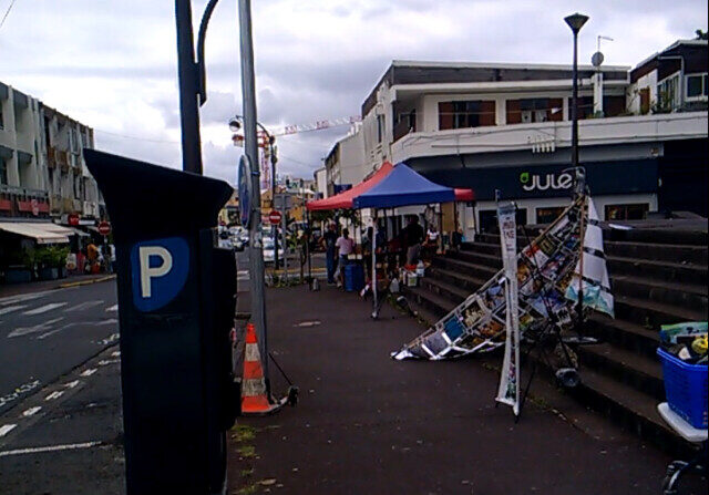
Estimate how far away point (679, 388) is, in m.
3.277
